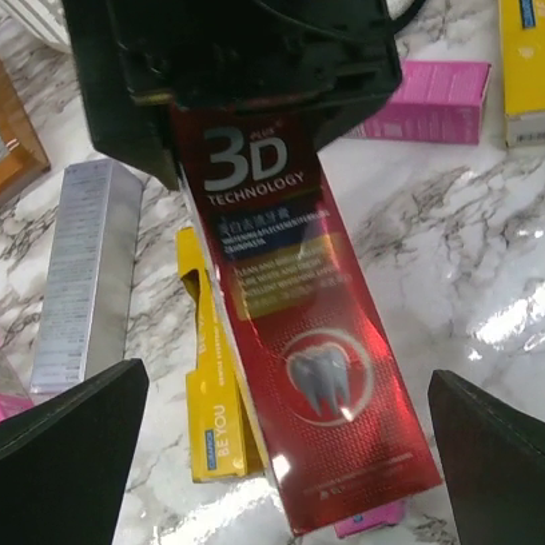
If you read the photo like a line of Hebrew text, does the long pink carton located at (436, 106) come before or after the middle? Answer: before
Which vertical rule-of-thirds line is the yellow toothpaste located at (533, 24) farther from: right or left? Answer: left
To slide the long pink carton located at (436, 106) toward the centre of the photo, which side of it should you push on, left or right? Answer: right
